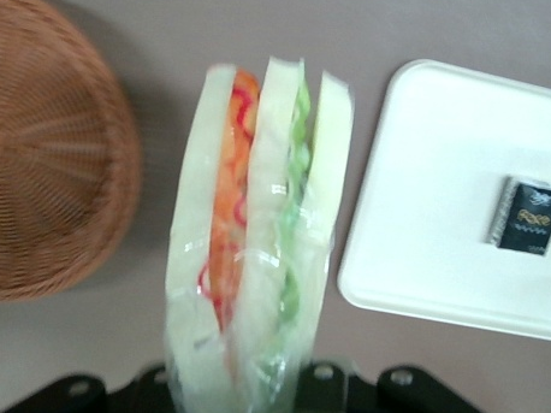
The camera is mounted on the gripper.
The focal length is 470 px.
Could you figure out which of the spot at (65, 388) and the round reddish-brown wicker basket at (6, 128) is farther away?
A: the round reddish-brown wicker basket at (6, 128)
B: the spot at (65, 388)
A
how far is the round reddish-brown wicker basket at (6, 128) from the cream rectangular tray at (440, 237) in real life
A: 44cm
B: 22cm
A
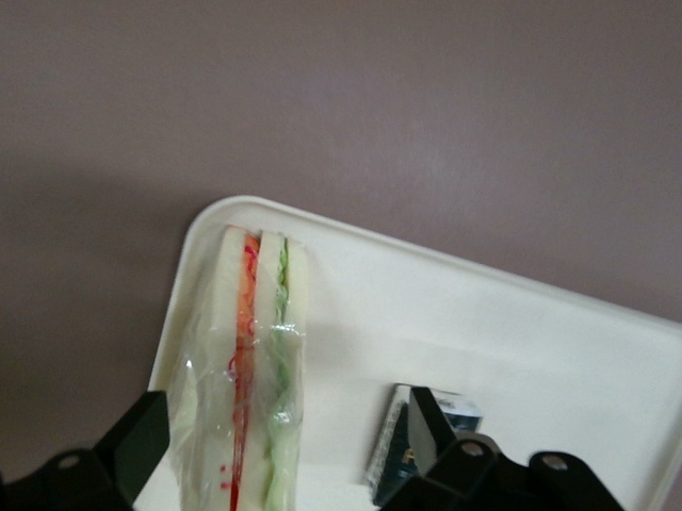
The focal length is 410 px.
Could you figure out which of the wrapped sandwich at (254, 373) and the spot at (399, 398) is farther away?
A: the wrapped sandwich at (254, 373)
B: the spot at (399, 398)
B
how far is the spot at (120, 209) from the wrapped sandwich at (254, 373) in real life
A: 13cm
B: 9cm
A
